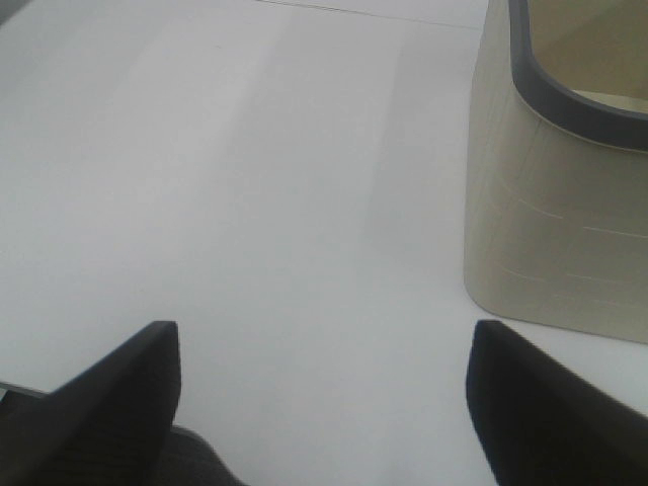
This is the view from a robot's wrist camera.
**Question:** What lateral offset do the fingertips have to make up to be aligned with the beige basket @ 557,203?
**Answer:** 0.130 meters to the right

**Question:** How far forward along the tool axis does the beige basket @ 557,203 sit relative to the gripper's fingertips?
**Answer:** 0.160 meters

